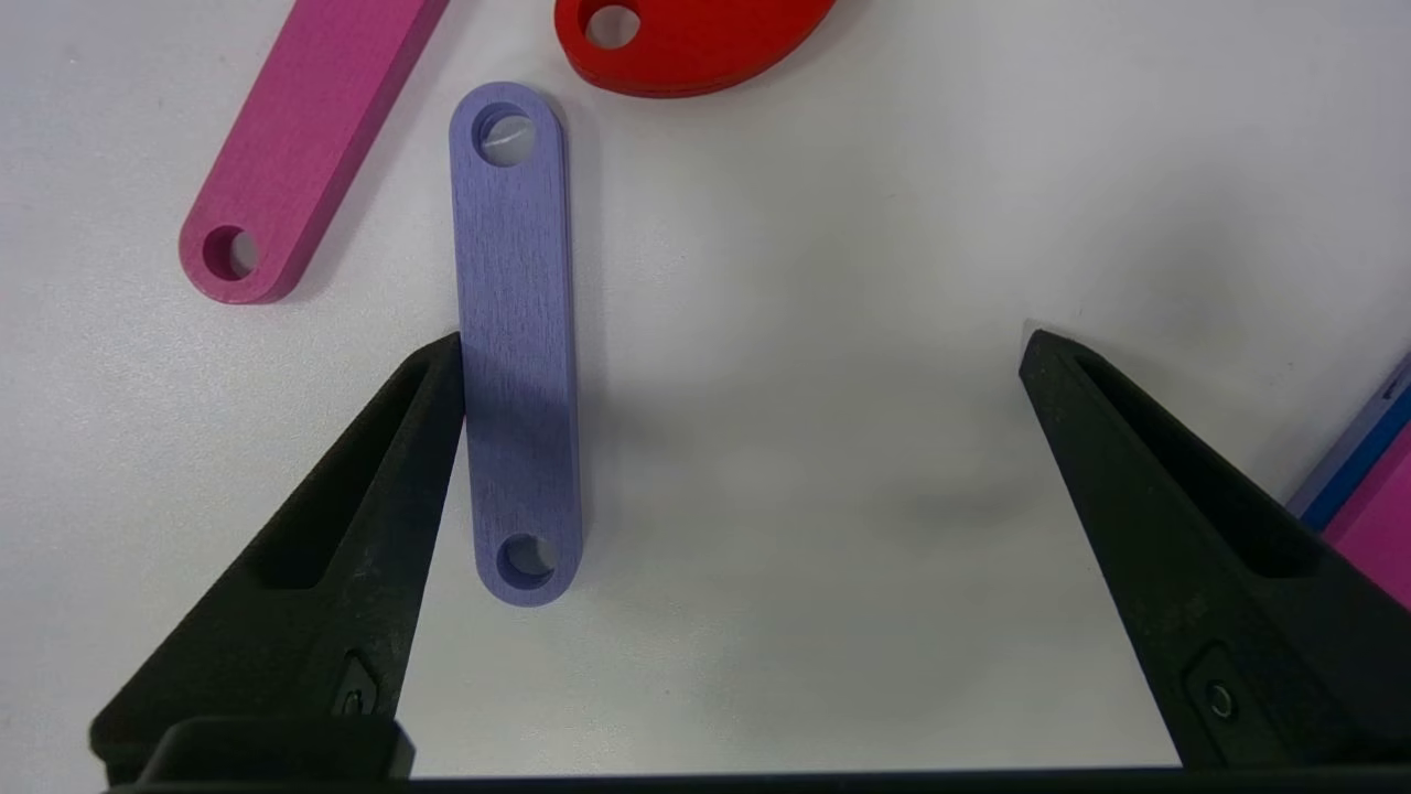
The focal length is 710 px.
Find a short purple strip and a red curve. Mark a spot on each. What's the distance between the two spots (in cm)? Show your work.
Short purple strip: at (516, 352), depth ≈ 12.0 cm
Red curve: at (684, 45), depth ≈ 11.5 cm
Difference across the image ≈ 5.7 cm
Depth difference = 12.0 - 11.5 = 0.5 cm
Distance = √(difference across the image² + depth difference²) = √(5.7² + 0.5²) = 5.7 cm
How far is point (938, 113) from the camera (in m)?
0.121
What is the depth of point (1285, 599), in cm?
6.8
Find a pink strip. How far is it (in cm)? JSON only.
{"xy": [302, 143], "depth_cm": 11.5}
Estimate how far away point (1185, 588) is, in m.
0.078
